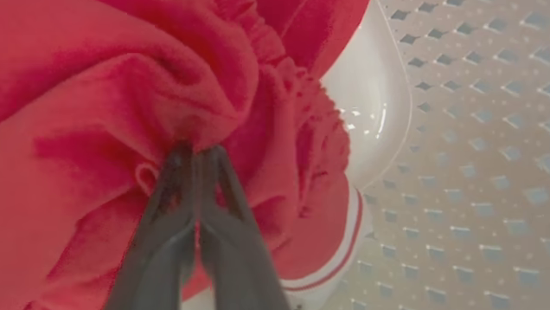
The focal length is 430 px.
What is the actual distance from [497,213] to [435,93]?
2.79 inches

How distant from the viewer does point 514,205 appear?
18.9 cm

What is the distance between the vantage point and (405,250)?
8.08 inches

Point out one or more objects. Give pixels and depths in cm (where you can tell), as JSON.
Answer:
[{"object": "basket", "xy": [522, 133], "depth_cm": 19.6}, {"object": "red clothes", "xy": [20, 90]}]

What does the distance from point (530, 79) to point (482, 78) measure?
0.076ft

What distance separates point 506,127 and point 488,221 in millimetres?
43

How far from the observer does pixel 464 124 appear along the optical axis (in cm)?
22.2

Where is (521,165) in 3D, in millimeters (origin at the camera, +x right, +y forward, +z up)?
(101, 194, -4)

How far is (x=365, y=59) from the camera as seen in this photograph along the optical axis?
24.3 centimetres

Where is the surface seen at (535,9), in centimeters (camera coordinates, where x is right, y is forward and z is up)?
(9.8, 17.3, 5.5)

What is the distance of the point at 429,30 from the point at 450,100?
3.6 cm

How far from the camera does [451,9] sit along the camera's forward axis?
20.6 centimetres

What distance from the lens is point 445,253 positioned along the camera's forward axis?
7.61 inches

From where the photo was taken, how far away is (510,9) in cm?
18.3

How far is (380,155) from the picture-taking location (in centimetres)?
25.3
